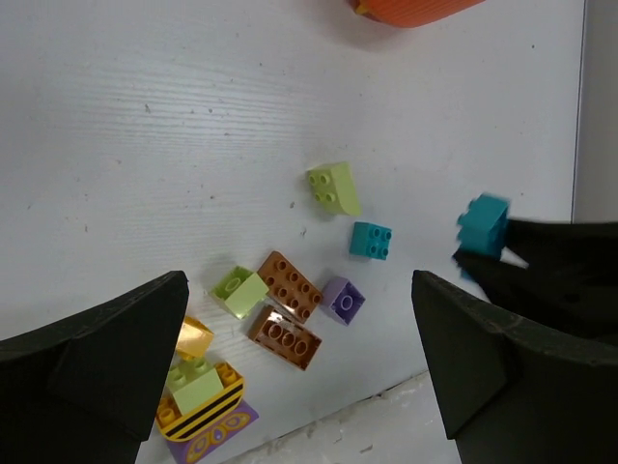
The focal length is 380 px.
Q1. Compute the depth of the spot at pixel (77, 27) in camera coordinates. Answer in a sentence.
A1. From where the picture was taken, the spot at pixel (77, 27) is about 22.4 cm away.

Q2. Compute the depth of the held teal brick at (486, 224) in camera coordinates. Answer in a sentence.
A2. From where the picture was taken, the held teal brick at (486, 224) is about 24.2 cm away.

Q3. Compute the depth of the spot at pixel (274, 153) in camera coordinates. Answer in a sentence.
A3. From where the picture was taken, the spot at pixel (274, 153) is about 30.8 cm away.

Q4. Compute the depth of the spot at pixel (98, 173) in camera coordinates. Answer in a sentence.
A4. From where the picture was taken, the spot at pixel (98, 173) is about 23.8 cm away.

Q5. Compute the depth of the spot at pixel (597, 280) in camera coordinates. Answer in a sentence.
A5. From where the picture was taken, the spot at pixel (597, 280) is about 22.6 cm away.

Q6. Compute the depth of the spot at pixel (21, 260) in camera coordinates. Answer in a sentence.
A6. From where the picture was taken, the spot at pixel (21, 260) is about 21.9 cm away.

